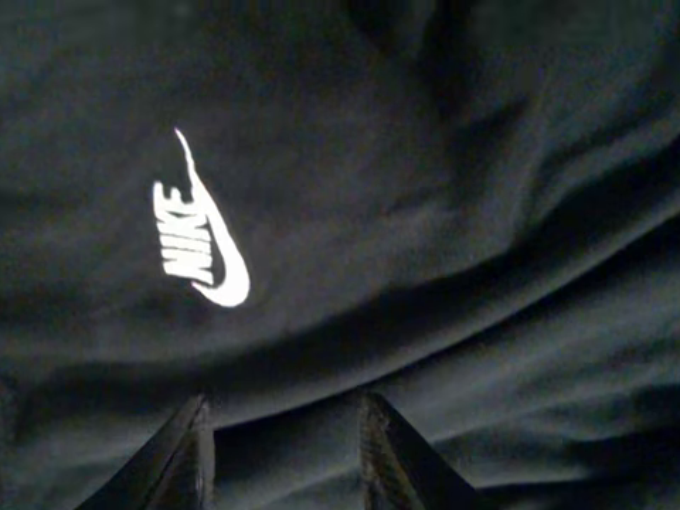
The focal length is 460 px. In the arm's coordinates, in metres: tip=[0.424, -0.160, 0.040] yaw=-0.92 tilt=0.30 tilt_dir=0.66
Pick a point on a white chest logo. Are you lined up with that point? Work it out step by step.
White chest logo: at (201, 241)
Going straight down, the gripper lands at: (288, 338)
Gap right in the image ~ -0.026 m
Gap up in the image ~ 0.031 m
Image right, in the arm's axes = (cos(yaw), sin(yaw)) = (cos(-0.92), sin(-0.92)) = (0.606, -0.796)
Image up, in the arm's axes = (-sin(yaw), cos(yaw)) = (0.796, 0.606)
Move = gap right * image right + gap up * image up = -0.026 * (0.606, -0.796) + 0.031 * (0.796, 0.606) = (0.009, 0.039) m
Goal = tip + move = (0.424, -0.160) + (0.009, 0.039) = (0.433, -0.121) m
Length of the move = sqrt(0.009**2 + 0.039**2) = 0.040 m
Lined up (within 0.02 m)? 0.040 >= 0.02, so no
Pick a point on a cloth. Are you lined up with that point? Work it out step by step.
Cloth: at (473, 170)
Going straight down, the gripper lands at: (288, 338)
Gap right in the image ~ 0.054 m
Gap up in the image ~ 0.053 m
Image right, in the arm's axes = (cos(yaw), sin(yaw)) = (cos(-0.92), sin(-0.92)) = (0.606, -0.796)
Image up, in the arm's axes = (-sin(yaw), cos(yaw)) = (0.796, 0.606)
Move = gap right * image right + gap up * image up = 0.054 * (0.606, -0.796) + 0.053 * (0.796, 0.606) = (0.075, -0.011) m
Goal = tip + move = (0.424, -0.160) + (0.075, -0.011) = (0.499, -0.171) m
Length of the move = sqrt(0.075**2 + (-0.011)**2) = 0.076 m
Lined up (within 0.02 m)? 0.076 >= 0.02, so no
